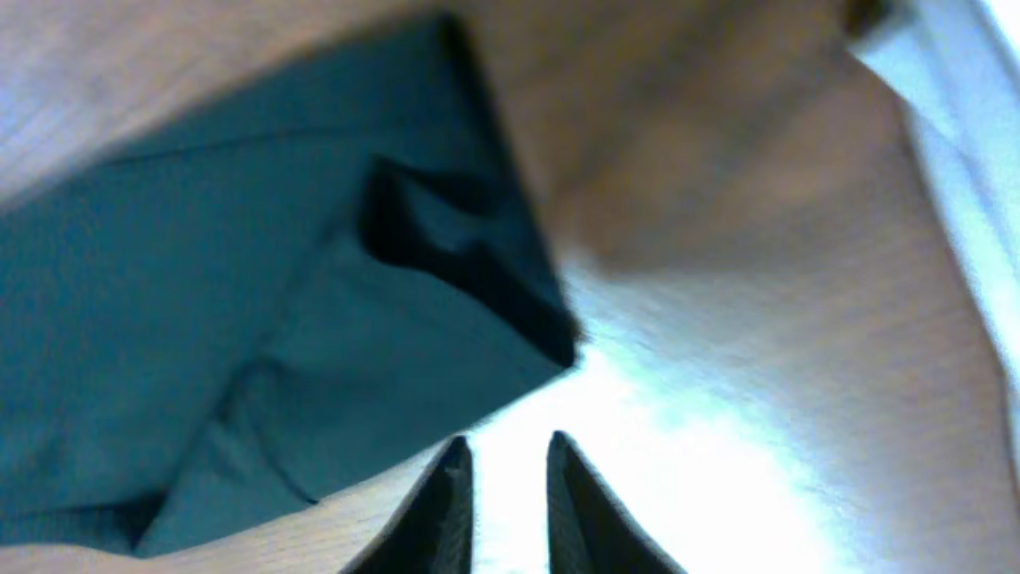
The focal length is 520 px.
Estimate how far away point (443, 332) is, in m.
0.140
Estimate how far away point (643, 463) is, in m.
0.139
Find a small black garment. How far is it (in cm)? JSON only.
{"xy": [281, 303], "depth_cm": 14.8}
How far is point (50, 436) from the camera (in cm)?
18.5
